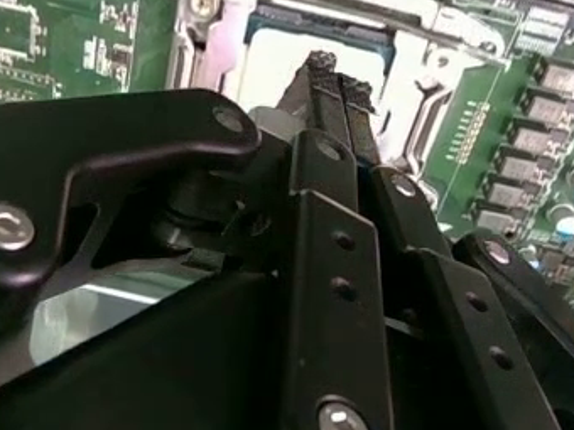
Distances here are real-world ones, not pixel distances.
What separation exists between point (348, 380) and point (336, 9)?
0.436ft

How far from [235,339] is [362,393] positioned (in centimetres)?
1.7

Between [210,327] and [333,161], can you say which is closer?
[210,327]

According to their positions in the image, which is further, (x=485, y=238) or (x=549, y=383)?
(x=485, y=238)

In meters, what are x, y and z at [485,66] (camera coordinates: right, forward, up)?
(0.058, 0.193, 0.043)

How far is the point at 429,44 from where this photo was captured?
18.6 cm

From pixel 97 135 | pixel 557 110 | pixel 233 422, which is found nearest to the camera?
pixel 233 422

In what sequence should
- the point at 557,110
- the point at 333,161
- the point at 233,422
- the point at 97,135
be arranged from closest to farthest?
1. the point at 233,422
2. the point at 97,135
3. the point at 333,161
4. the point at 557,110

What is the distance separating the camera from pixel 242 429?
69 mm

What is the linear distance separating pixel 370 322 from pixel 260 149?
47 mm

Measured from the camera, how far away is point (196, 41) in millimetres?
192

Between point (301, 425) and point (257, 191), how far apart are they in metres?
0.05

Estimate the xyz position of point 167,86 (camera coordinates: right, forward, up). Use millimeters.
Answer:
(-37, 203, 40)

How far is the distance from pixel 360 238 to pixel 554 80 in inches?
4.73

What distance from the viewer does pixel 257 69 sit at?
0.19 m

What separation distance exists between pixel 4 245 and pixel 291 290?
3.2 cm

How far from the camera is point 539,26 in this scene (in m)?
0.18

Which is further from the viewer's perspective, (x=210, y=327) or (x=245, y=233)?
(x=245, y=233)

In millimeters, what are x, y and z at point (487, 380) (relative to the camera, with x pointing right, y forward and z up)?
(23, 79, -19)

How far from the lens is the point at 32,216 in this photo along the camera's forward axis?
0.243 ft

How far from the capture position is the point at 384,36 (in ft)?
0.61

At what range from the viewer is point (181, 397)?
2.73 inches

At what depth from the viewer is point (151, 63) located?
199 millimetres
